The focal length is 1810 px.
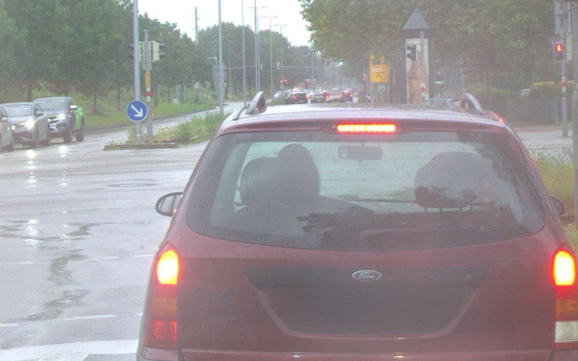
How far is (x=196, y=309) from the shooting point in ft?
20.0

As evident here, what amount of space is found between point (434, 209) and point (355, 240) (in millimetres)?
285

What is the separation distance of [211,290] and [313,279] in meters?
0.35

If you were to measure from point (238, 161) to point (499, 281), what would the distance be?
97 centimetres

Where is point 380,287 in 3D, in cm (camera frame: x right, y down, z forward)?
(31, 36, 611)

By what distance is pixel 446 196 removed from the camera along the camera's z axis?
20.2ft

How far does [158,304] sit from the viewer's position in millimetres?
6153

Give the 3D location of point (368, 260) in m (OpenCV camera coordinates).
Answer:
(0.27, 0.27, 6.12)

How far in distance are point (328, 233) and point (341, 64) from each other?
1.88ft

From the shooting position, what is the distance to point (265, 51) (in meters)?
6.16

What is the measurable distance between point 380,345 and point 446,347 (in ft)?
0.73

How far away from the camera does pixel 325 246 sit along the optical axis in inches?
239

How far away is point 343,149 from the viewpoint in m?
6.19

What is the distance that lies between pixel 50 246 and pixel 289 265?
805mm

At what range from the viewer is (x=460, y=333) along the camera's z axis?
6.08 metres

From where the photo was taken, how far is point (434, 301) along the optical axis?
6081mm

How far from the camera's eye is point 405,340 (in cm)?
609

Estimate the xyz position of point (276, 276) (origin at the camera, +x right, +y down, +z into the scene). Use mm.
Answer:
(-42, 321, 6136)
